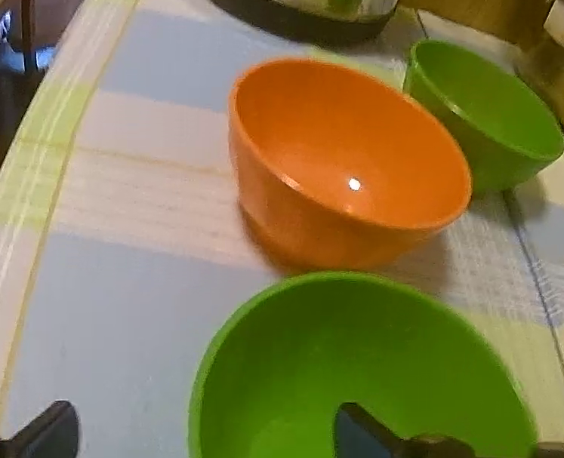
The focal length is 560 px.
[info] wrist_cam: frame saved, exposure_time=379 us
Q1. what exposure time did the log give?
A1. the log gave an exposure time of 379 us.

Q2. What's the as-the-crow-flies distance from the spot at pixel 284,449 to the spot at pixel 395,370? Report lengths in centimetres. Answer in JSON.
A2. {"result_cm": 6.3}

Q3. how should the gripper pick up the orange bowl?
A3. pinch it gently by the rim on a side that's clear of the other bowls, then lift it straight up.

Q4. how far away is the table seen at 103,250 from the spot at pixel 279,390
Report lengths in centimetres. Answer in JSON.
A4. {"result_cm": 13.1}

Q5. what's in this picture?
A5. a close view of two green bowls and an orange one on a pastel checked tablecloth, with dark gripper tips at the bottom edge.

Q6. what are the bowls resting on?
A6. a checked tablecloth

